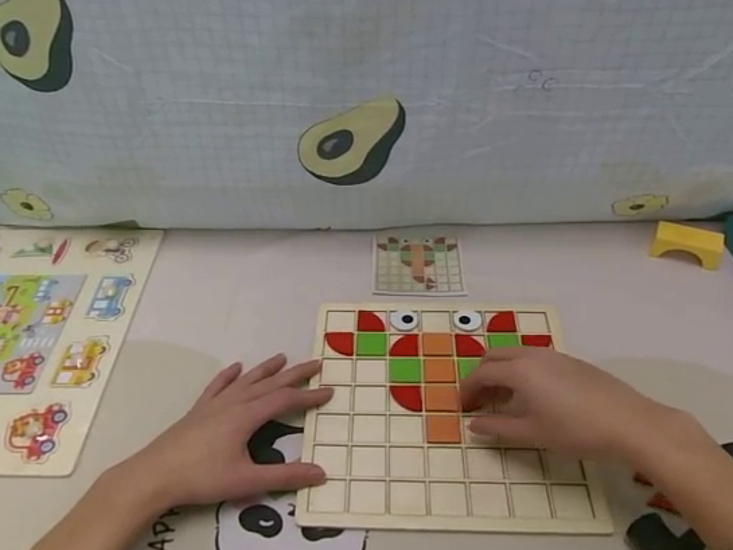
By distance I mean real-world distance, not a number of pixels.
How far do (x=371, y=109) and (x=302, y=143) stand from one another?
0.230 ft

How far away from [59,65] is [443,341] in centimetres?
40.9

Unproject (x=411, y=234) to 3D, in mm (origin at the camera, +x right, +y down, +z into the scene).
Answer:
(47, -48, 677)

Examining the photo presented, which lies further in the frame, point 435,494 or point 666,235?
point 666,235

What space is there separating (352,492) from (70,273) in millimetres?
368

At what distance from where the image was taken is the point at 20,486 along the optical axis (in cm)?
48.8

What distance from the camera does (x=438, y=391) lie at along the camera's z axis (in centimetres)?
54.2

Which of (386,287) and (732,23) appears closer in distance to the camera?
(732,23)

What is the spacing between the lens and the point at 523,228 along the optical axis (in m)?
0.674

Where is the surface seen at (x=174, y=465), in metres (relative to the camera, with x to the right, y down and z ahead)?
(-0.130, 0.143, 0.447)

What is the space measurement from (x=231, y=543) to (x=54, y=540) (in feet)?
0.376

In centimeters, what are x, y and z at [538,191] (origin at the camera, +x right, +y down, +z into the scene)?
(16.3, -8.8, 60.9)

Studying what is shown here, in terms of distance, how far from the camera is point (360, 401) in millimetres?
540

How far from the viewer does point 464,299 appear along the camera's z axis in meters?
0.614

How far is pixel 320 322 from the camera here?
59.7 cm

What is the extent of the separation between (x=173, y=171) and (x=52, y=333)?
0.197 m

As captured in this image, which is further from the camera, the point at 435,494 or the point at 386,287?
the point at 386,287

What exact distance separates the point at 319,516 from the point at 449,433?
119mm

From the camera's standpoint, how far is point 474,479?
49.3 cm

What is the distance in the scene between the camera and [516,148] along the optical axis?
1.829 ft

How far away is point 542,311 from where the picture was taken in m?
0.600
